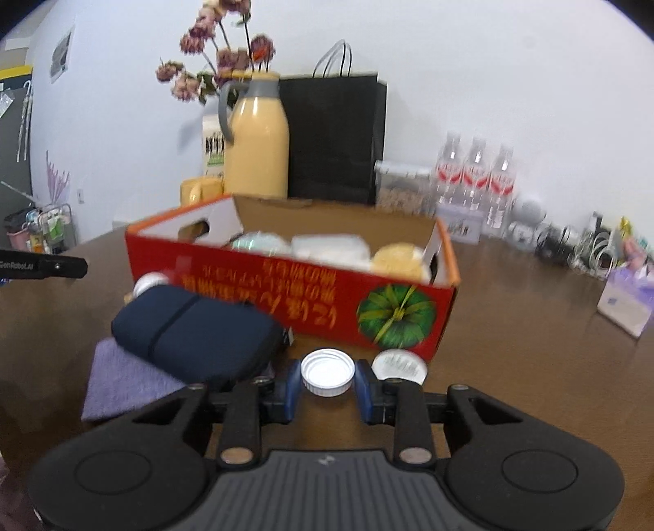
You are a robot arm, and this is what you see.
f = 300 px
How far into the scene is the spot at (x=289, y=321), counting from the camera, in centimeters? Reply in plain English. -> The spot at (x=289, y=321) lies at roughly 25.8 centimeters from the camera.
Find the distance between the spot at (x=176, y=130) and the camera. [centimeters] Reply in plain English. -> The camera is separated from the spot at (x=176, y=130) by 86.1 centimeters.
Find out if the spot at (x=153, y=335) is farther than 13 centimeters from the camera
Answer yes or no. -> Yes.
Less than 30 centimeters from the camera: is that where the spot at (x=316, y=137) is? Answer yes or no. -> No.
